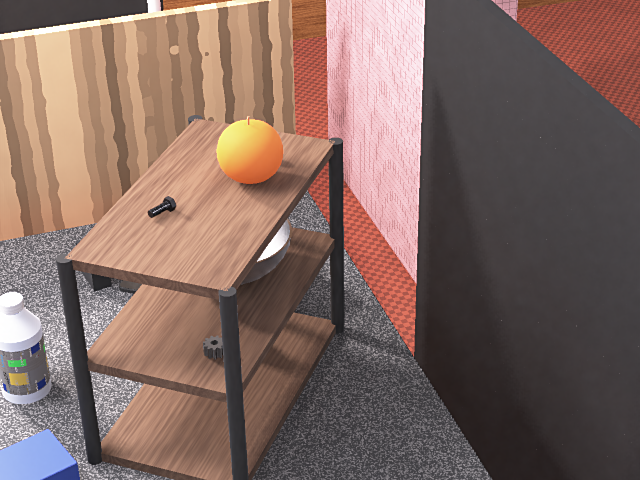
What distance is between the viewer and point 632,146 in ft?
4.855

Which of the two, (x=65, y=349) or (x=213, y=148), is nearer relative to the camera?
(x=213, y=148)

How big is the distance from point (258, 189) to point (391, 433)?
35.4cm

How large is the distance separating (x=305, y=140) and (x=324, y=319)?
28.8cm

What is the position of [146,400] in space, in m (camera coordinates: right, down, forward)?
(-0.224, 0.207, 1.634)

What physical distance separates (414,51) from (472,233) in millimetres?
772

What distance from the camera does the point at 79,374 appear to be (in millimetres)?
1476

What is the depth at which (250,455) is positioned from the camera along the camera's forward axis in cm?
154.5

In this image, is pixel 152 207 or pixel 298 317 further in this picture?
pixel 298 317

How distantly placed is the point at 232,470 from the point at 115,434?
187 mm

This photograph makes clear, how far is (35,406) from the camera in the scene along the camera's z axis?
1.648 meters

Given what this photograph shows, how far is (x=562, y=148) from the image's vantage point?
1.652 meters

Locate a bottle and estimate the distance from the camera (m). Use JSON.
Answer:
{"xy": [22, 353], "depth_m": 1.609}

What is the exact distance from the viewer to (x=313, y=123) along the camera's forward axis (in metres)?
3.623

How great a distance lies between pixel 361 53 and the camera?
118.55 inches

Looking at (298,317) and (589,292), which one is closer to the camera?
(589,292)

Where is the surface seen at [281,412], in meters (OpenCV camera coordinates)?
(-0.049, 0.219, 1.610)

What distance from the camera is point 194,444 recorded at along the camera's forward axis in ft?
5.127
